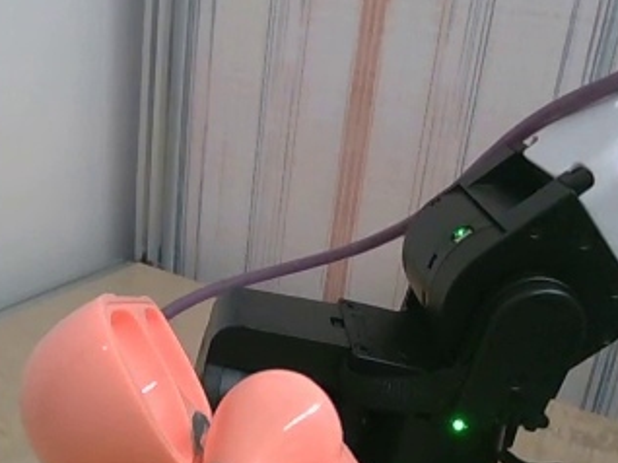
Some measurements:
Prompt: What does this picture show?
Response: A black robot arm with small green lights stands on a light wooden surface in front of a striped curtain, with glossy salmon-pink gripper fingers in the foreground and a purple cable running behind.

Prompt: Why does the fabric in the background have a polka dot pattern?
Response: It doesn't have polka dots; it has vertical stripes.

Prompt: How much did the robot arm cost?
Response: The photo can't show that.

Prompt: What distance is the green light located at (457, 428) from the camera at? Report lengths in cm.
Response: 28.1cm.

